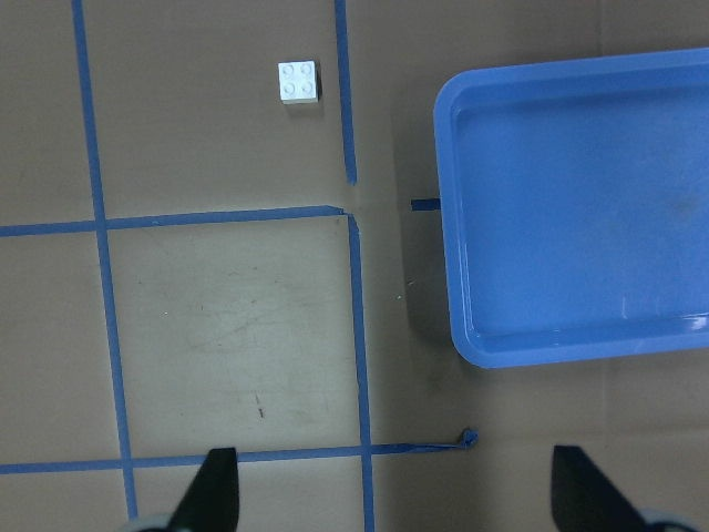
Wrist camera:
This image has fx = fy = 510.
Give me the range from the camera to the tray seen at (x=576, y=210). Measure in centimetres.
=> roughly 48.9 cm
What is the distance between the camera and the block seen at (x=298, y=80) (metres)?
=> roughly 0.460 m
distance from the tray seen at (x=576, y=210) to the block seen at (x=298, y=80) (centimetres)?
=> roughly 28.6 cm
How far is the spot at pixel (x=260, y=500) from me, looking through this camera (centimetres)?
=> roughly 52.4 cm
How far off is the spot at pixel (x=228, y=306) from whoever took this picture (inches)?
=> roughly 19.8 in
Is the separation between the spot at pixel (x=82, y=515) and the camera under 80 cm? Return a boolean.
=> true
